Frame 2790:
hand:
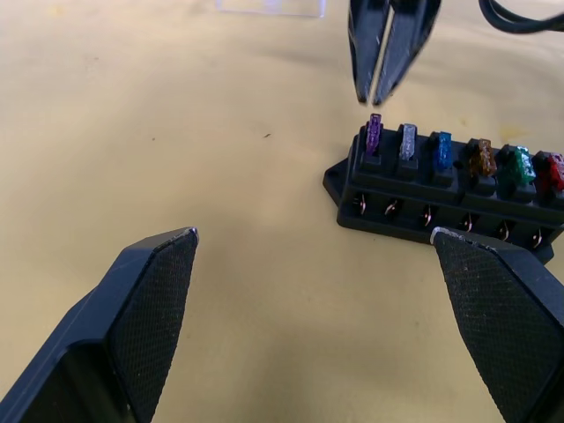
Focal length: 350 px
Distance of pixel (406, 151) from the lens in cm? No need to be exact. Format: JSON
{"result_cm": 14}
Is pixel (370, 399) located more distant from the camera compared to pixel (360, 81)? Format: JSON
{"result": false}
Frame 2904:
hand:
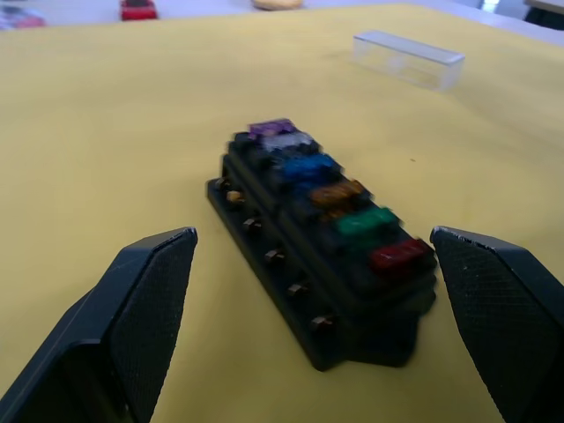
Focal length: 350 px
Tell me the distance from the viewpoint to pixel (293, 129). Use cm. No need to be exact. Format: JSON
{"result_cm": 16}
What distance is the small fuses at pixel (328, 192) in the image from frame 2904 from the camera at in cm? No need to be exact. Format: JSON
{"result_cm": 12}
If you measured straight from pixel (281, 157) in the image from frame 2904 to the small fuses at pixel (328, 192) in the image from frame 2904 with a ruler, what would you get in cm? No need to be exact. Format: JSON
{"result_cm": 3}
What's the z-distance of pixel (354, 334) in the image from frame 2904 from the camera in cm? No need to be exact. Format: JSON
{"result_cm": 10}
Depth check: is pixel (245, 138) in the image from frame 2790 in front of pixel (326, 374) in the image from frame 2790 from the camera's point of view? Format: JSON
{"result": false}
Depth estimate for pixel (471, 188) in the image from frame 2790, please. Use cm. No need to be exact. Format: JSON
{"result_cm": 14}
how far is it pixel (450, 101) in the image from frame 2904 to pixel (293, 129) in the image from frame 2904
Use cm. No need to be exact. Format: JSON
{"result_cm": 18}
